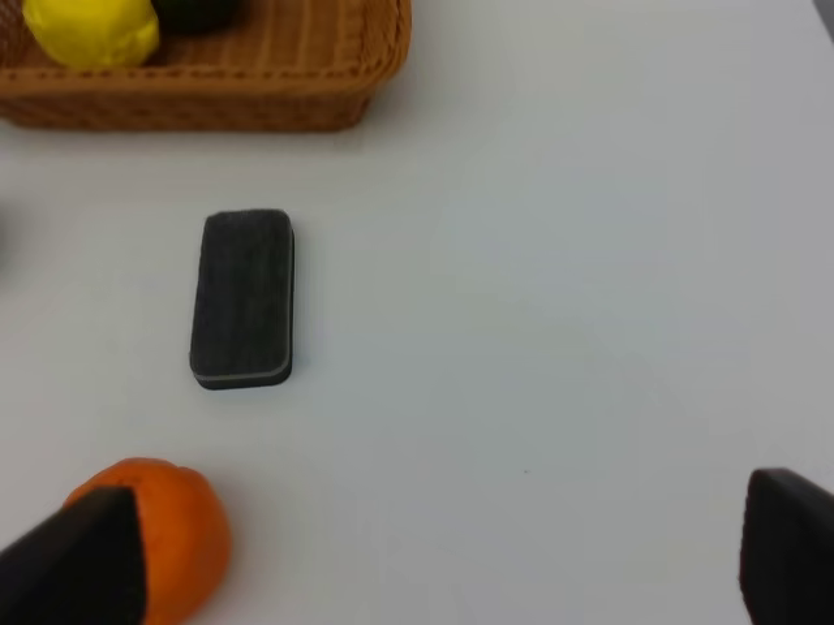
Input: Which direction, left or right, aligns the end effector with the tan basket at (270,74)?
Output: Left
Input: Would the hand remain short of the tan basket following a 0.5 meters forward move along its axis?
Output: No
